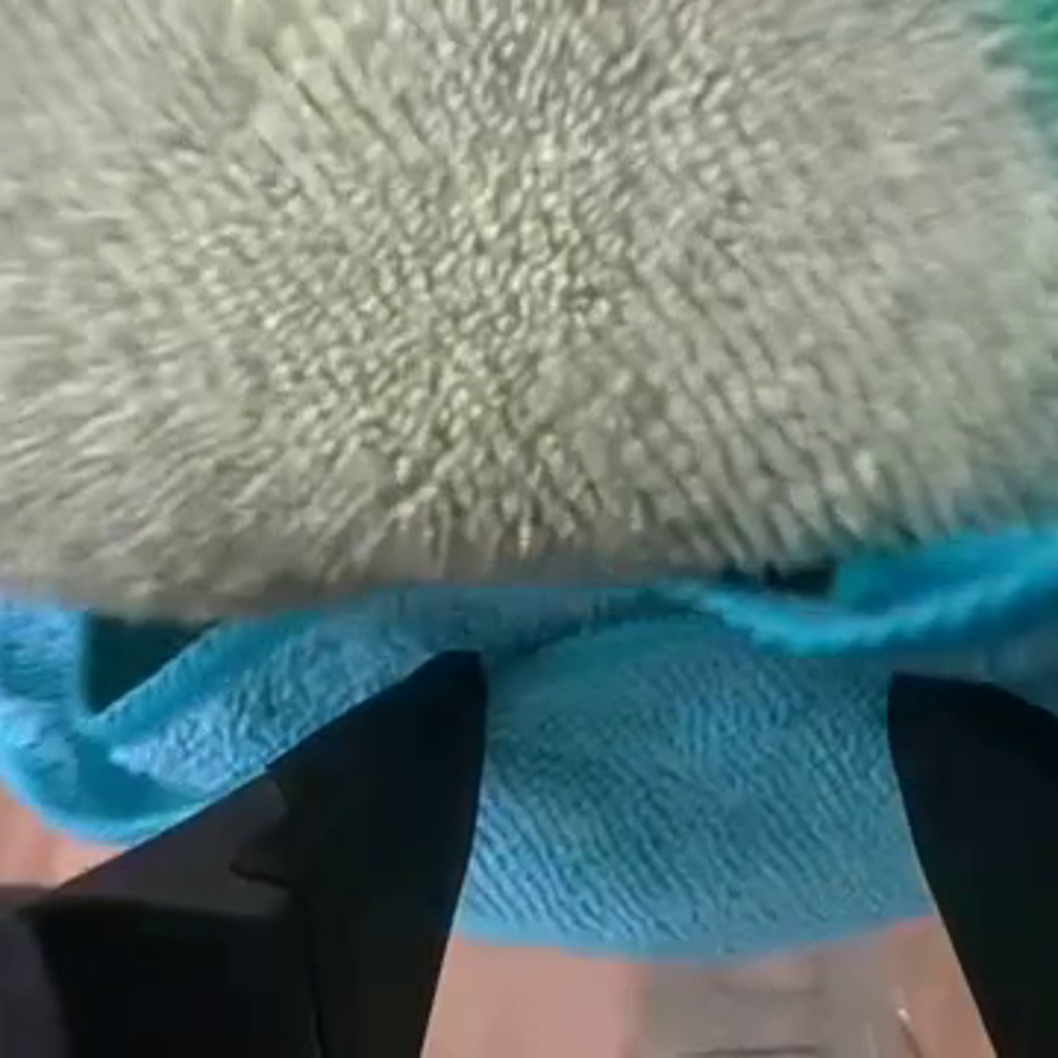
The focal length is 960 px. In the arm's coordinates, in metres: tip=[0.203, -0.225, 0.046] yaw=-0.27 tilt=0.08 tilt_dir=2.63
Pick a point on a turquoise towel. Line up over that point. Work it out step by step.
Turquoise towel: pixel (680, 777)
Going straight down, the gripper lands at: (699, 702)
Offset right in the picture ≈ -0.002 m
Offset up in the picture ≈ -0.011 m
Picture right, in the arm's axes = (cos(yaw), sin(yaw)) = (cos(-0.27), sin(-0.27)) = (0.964, -0.267)
Picture up, in the arm's axes = (-sin(yaw), cos(yaw)) = (0.267, 0.964)
Move = offset right * picture right + offset up * picture up = -0.002 * (0.964, -0.267) + (-0.011) * (0.267, 0.964) = (-0.005, -0.010) m
Goal = tip + move = (0.203, -0.225) + (-0.005, -0.010) = (0.198, -0.235) m
Distance to move = sqrt((-0.005)^2 + (-0.010)^2) = 0.011 m
Lined up before the move (within 0.02 m)? 0.011 < 0.02, so yes
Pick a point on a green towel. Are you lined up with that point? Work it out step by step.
Green towel: pixel (404, 268)
Going straight down, the gripper lands at: (699, 702)
Offset right in the picture ≈ -0.026 m
Offset up in the picture ≈ 0.050 m
Picture right, in the arm's axes = (cos(yaw), sin(yaw)) = (cos(-0.27), sin(-0.27)) = (0.964, -0.267)
Picture up, in the arm's axes = (-sin(yaw), cos(yaw)) = (0.267, 0.964)
Move = offset right * picture right + offset up * picture up = -0.026 * (0.964, -0.267) + 0.050 * (0.267, 0.964) = (-0.012, 0.055) m
Goal = tip + move = (0.203, -0.225) + (-0.012, 0.055) = (0.191, -0.170) m
Distance to move = sqrt((-0.012)^2 + 0.055^2) = 0.056 m
Lined up (within 0.02 m)? 0.056 >= 0.02, so no
